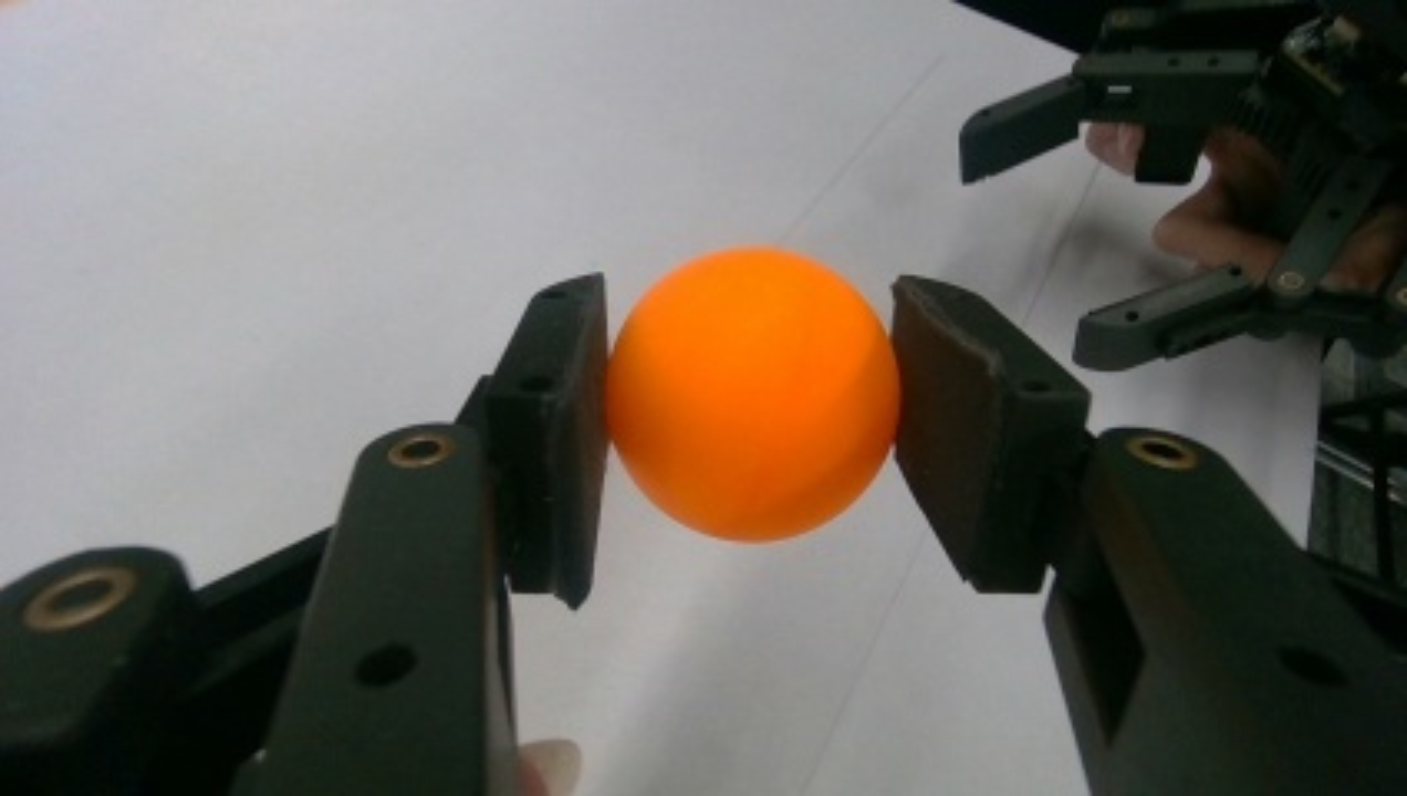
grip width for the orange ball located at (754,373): 4 centimeters
